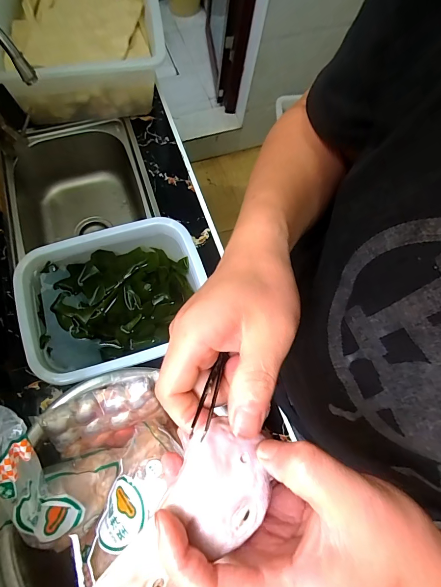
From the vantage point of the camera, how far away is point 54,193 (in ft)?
2.96

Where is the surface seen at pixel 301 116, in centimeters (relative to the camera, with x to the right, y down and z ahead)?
(7.2, -16.5, 32.8)

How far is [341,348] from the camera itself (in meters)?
0.29

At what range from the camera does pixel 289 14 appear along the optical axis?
1126 millimetres

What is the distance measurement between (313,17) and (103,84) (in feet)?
2.73

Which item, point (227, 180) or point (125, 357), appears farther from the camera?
point (227, 180)

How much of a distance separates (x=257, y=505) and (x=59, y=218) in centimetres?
91.9

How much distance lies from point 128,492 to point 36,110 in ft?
2.81

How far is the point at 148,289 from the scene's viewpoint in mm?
571

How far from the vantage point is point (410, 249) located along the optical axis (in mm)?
225

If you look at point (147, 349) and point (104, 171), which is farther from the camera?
point (104, 171)

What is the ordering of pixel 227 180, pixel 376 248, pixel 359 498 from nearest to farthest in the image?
pixel 359 498, pixel 376 248, pixel 227 180

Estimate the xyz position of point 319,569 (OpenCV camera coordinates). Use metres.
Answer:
(0.042, 0.123, 0.146)

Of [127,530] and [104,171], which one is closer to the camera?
[127,530]

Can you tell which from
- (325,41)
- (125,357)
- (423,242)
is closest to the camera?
(423,242)

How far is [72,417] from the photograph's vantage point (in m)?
0.43

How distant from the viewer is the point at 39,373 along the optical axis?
46.3cm

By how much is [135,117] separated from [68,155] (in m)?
0.21

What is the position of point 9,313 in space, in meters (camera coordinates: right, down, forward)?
(-0.418, 0.041, 0.590)

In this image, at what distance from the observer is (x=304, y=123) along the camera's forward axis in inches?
12.69

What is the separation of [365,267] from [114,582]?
0.25 m

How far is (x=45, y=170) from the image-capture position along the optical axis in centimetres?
87.5

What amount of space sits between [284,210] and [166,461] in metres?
0.19
